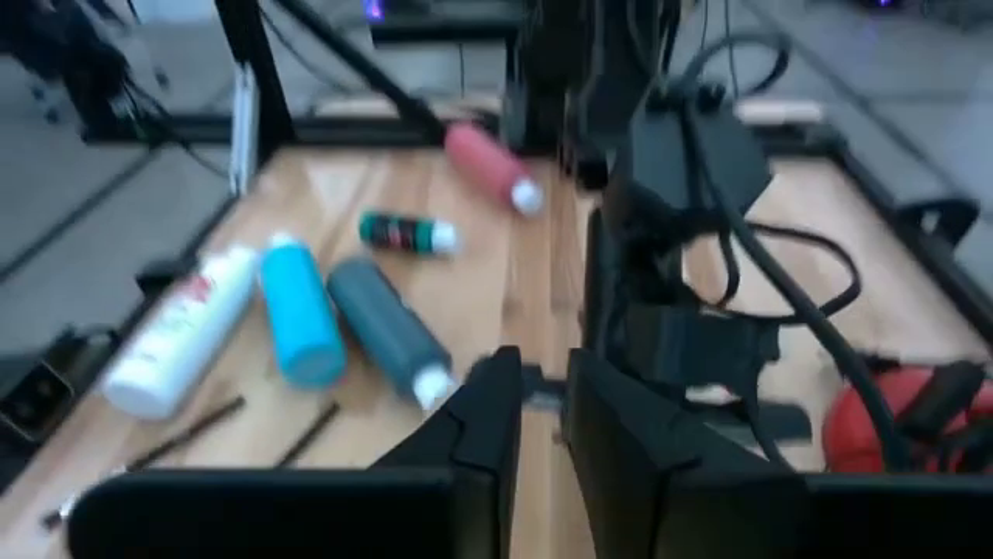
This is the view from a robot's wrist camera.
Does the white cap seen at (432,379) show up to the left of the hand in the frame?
Yes.
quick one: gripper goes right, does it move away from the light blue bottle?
Yes.
